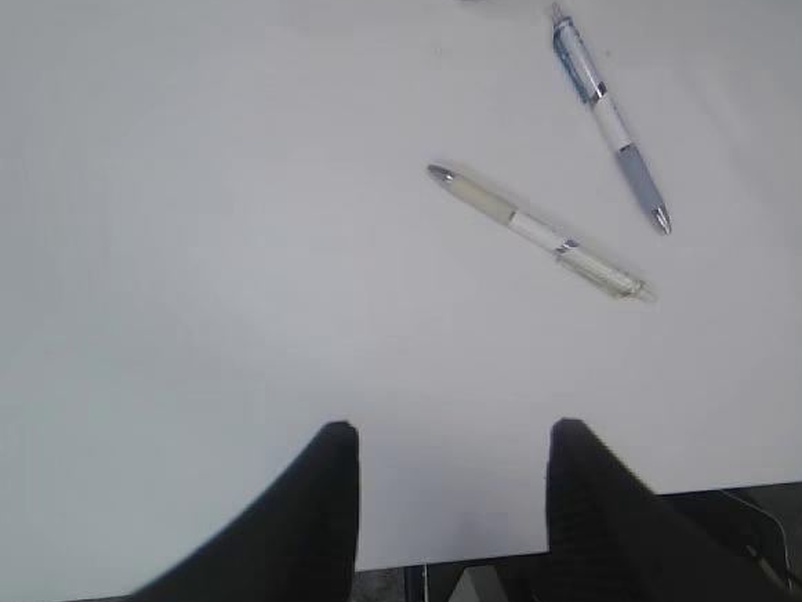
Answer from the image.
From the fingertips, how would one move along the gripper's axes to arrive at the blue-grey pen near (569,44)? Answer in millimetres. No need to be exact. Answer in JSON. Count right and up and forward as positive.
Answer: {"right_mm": 68, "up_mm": 64, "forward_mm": 313}
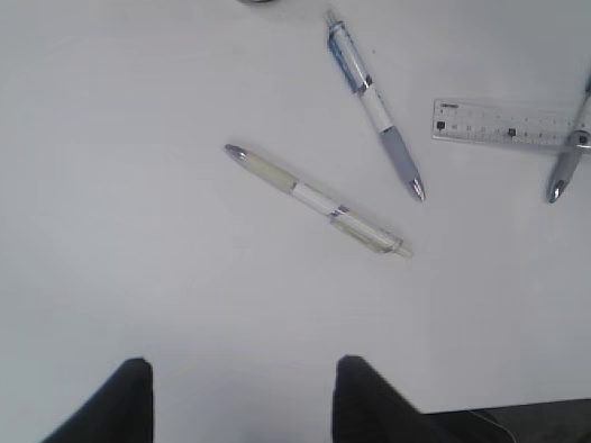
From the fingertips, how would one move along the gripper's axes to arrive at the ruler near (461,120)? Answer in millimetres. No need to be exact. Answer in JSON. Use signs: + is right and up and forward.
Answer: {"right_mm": 159, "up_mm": 17, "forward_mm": 305}
